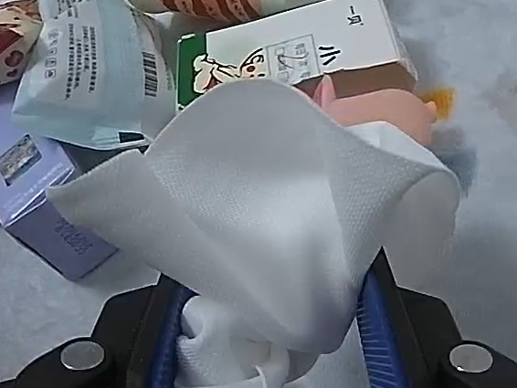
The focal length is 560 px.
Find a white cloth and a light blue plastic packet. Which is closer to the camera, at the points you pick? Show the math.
White cloth: at (269, 206), depth ~ 10.8 cm
Light blue plastic packet: at (96, 82), depth ~ 19.4 cm
Compare the depths: 10.8 < 19.4
Answer: white cloth
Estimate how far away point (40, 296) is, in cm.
19.5
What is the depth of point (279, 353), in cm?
10.2
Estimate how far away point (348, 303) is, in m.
0.10
